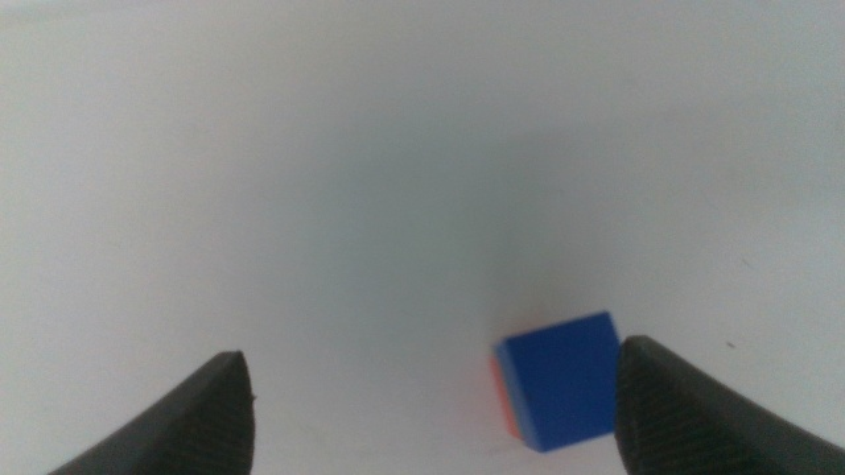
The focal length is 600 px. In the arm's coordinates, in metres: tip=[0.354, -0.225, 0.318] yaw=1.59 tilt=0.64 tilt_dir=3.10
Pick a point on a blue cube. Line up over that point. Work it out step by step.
Blue cube: pixel (556, 362)
Going straight down, the gripper lands at: (415, 400)
Offset right in the picture ≈ 0.068 m
Offset up in the picture ≈ 0.016 m
Picture right, in the arm's axes = (cos(yaw), sin(yaw)) = (cos(1.59), sin(1.59)) = (-0.019, 1.000)
Picture up, in the arm's axes = (-sin(yaw), cos(yaw)) = (-1.000, -0.019)
Move = offset right · picture right + offset up · picture up = 0.068 · (-0.019, 1.000) + 0.016 · (-1.000, -0.019) = (-0.017, 0.068) m
New position = tip + move = (0.354, -0.225) + (-0.017, 0.068) = (0.337, -0.157) m
Distance to move = √((-0.017)² + 0.068²) = 0.070 m
Lined up before moving (within 0.02 m)? 0.070 ≥ 0.02, so no
